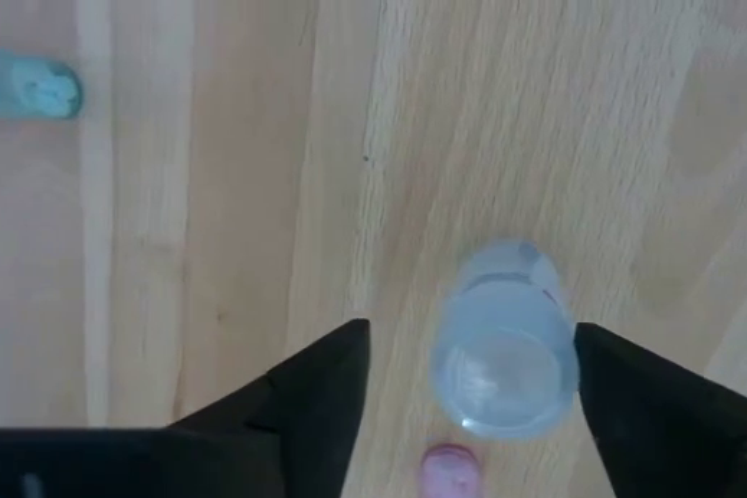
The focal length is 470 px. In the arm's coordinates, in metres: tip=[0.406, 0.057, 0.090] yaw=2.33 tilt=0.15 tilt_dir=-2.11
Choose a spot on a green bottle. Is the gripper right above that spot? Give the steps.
Green bottle: pixel (25, 89)
Spot straight below the gripper: (474, 345)
Gap right in the picture ≈ -0.165 m
Gap up in the picture ≈ 0.071 m
Picture right, in the arm's axes = (cos(yaw), sin(yaw)) = (cos(2.33), sin(2.33)) = (-0.688, 0.725)
Picture up, in the arm's axes = (-sin(yaw), cos(yaw)) = (-0.725, -0.688)
Move = gap right × picture right + gap up × picture up = -0.165 × (-0.688, 0.725) + 0.071 × (-0.725, -0.688) = (0.062, -0.168) m
New position = tip + move = (0.406, 0.057) + (0.062, -0.168) = (0.468, -0.111) m
Distance to move = √(0.062² + (-0.168)²) = 0.179 m
Lined up (within 0.02 m)? 0.179 ≥ 0.02, so no
